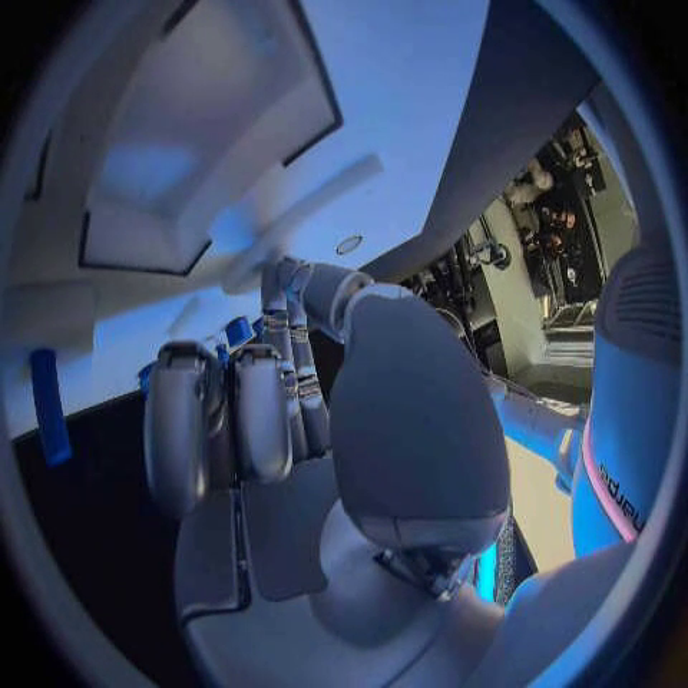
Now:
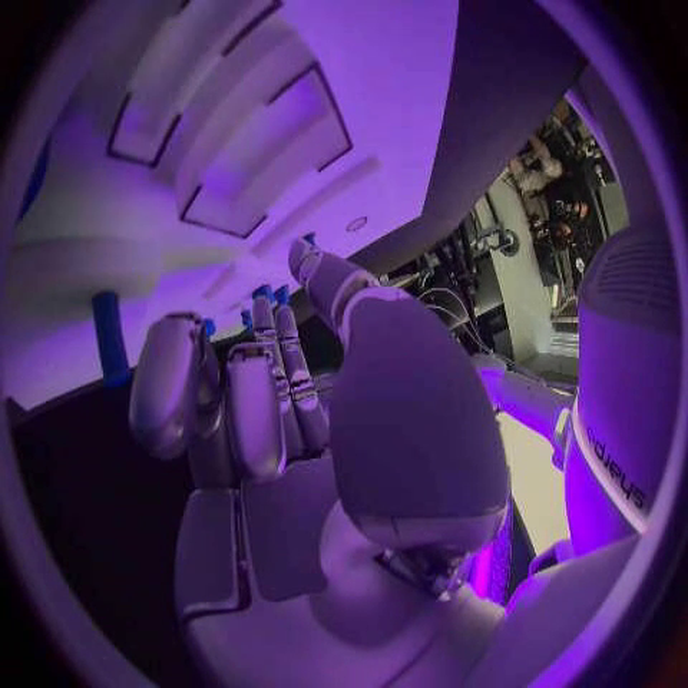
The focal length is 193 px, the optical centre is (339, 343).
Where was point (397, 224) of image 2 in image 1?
[395, 243]
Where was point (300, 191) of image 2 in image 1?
[271, 202]
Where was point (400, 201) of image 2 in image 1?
[401, 217]
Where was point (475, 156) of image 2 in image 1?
[486, 166]
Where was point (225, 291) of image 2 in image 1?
[194, 325]
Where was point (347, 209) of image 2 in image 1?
[337, 227]
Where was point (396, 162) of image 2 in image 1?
[400, 166]
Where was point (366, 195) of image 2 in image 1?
[361, 209]
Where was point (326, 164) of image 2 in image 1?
[299, 153]
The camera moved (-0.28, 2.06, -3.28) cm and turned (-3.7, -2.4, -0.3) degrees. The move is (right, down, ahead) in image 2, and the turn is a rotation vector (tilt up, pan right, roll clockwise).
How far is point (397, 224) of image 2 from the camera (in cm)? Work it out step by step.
In image 1: (395, 243)
Lens distortion: too large to triangulate
Estimated depth ≈ 24.3 cm
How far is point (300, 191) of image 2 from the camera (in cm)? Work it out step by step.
In image 1: (271, 202)
Lens distortion: too large to triangulate
Estimated depth ≈ 10.6 cm
